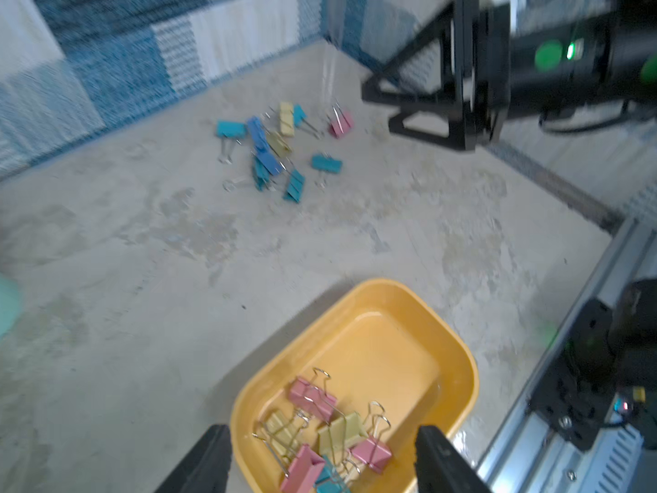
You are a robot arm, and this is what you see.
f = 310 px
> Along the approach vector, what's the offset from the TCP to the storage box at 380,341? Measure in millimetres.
238mm
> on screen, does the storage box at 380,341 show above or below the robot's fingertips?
above
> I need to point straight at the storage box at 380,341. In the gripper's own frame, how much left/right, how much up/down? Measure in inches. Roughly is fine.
3in to the right; 6in down
